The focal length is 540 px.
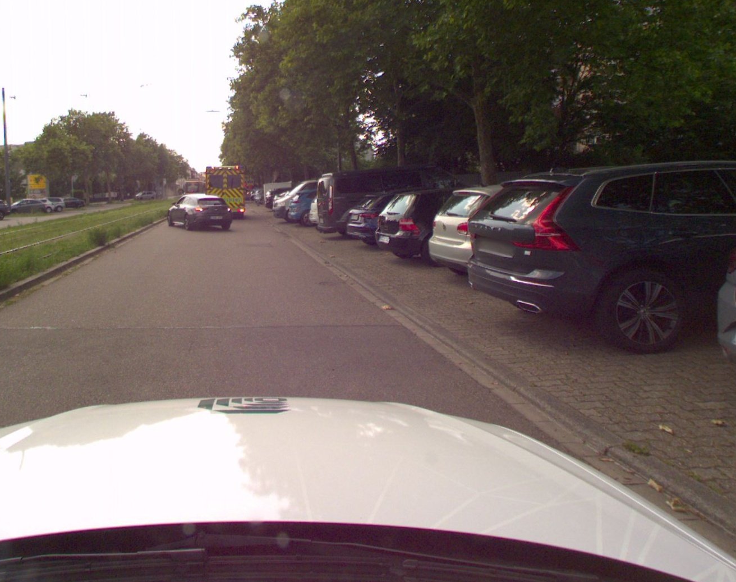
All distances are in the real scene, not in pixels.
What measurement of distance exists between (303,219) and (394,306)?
15.4 m

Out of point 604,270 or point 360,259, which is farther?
point 360,259

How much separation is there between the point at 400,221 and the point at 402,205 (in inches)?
42.9

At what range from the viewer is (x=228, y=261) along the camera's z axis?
11.7 metres

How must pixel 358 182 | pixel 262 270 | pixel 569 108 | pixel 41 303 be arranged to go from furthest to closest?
pixel 569 108 > pixel 358 182 > pixel 262 270 > pixel 41 303

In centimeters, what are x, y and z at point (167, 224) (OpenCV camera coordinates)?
(-923, -284, 2367)

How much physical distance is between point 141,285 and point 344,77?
36.2 ft

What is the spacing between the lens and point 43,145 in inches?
1935

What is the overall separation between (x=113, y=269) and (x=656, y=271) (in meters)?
8.68

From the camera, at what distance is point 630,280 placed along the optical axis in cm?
553

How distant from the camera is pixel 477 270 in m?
6.36

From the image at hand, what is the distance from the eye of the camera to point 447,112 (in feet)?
111

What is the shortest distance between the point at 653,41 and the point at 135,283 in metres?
17.9

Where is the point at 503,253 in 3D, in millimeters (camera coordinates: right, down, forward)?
(1274, -403, 5958)

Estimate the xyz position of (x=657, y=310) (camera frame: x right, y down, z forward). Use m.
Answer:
(2.42, 0.10, 5.63)

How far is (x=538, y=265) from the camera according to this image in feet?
18.1

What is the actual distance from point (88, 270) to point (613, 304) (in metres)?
8.61

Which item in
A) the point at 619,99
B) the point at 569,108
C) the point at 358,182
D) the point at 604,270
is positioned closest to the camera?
the point at 604,270

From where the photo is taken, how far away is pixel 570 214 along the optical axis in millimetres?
5495

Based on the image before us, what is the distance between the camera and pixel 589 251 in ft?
17.7

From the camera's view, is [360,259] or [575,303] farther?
[360,259]

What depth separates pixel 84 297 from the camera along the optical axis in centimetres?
738

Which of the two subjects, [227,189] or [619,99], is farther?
[227,189]
